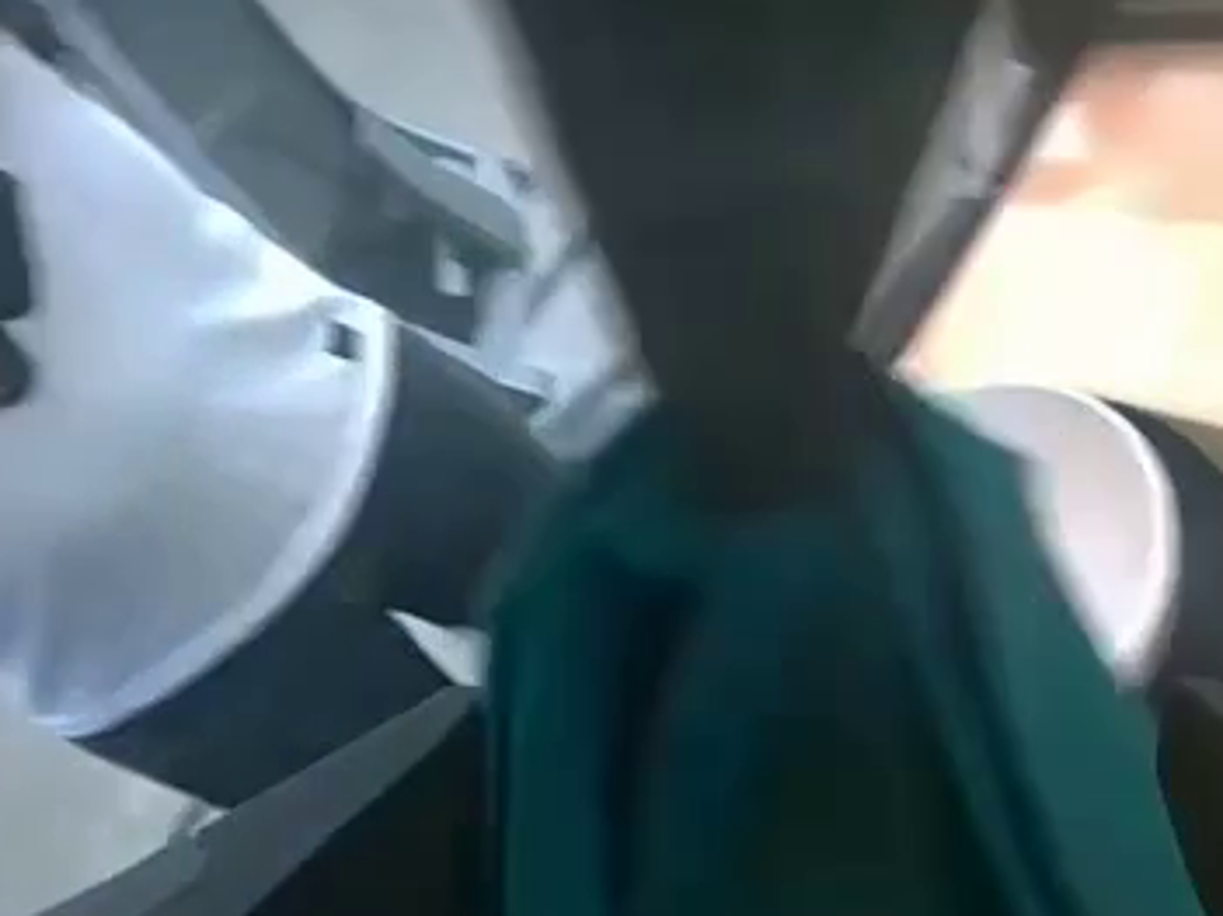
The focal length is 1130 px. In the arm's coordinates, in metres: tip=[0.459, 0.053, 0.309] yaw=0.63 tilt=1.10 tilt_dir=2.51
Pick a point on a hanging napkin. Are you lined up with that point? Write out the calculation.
Hanging napkin: at (796, 802)
Spot straight below the gripper: (829, 743)
Gap right in the picture ≈ -0.005 m
Gap up in the picture ≈ -0.005 m
Picture right, in the arm's axes = (cos(yaw), sin(yaw)) = (cos(0.63), sin(0.63)) = (0.808, 0.589)
Picture up, in the arm's axes = (-sin(yaw), cos(yaw)) = (-0.589, 0.808)
Move = gap right · picture right + gap up · picture up = -0.005 · (0.808, 0.589) + (-0.005) · (-0.589, 0.808) = (-0.001, -0.007) m
New position = tip + move = (0.459, 0.053) + (-0.001, -0.007) = (0.458, 0.046) m
Distance to move = √((-0.001)² + (-0.007)²) = 0.007 m
Lined up (within 0.02 m)? 0.007 < 0.02, so yes
